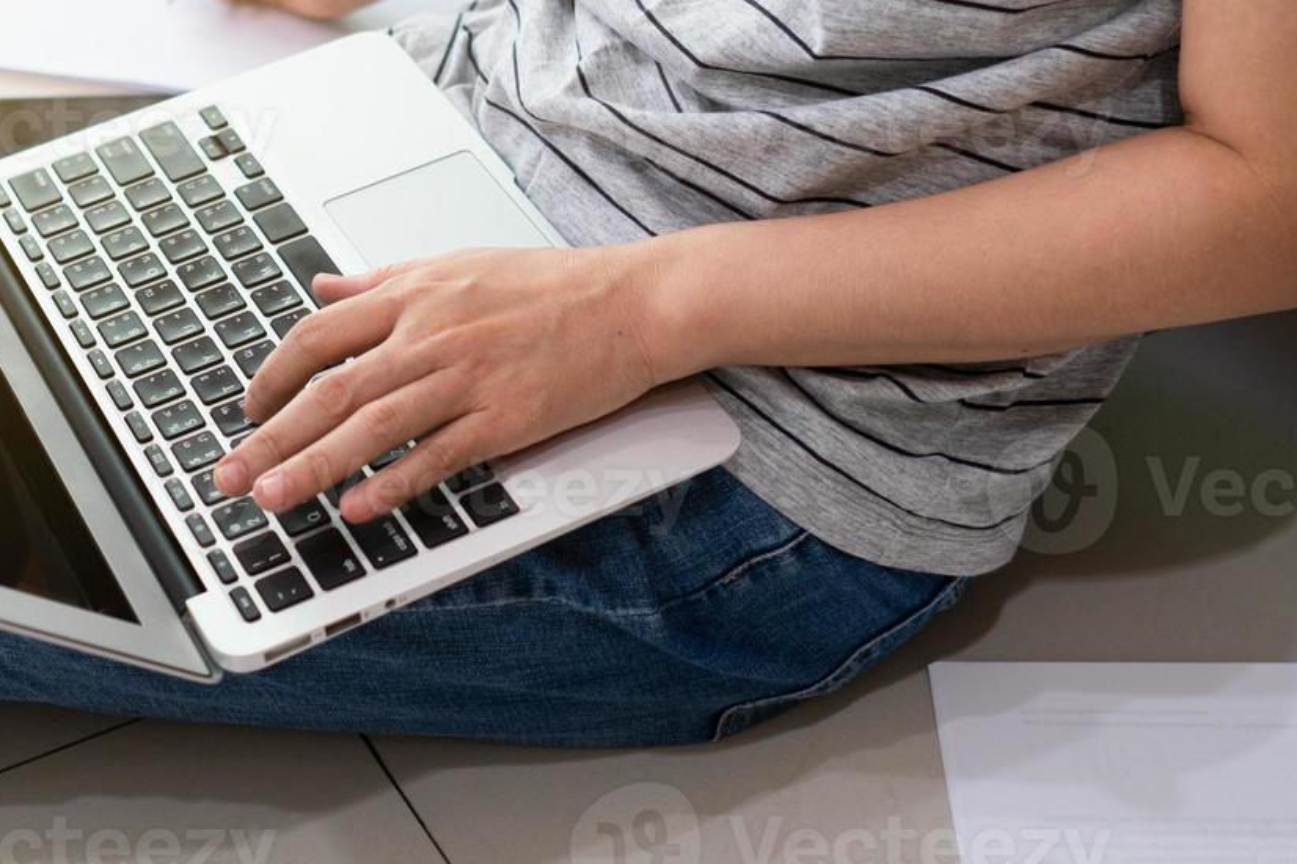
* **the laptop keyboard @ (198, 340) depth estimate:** 1055 mm.
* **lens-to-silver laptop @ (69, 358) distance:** 1056 mm.
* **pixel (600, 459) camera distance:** 1016 mm.
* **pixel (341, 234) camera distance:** 1090 mm.
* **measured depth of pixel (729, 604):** 1051 mm.
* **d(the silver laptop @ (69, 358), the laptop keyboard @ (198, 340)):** 46 mm.
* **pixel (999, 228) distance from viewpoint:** 970 mm.
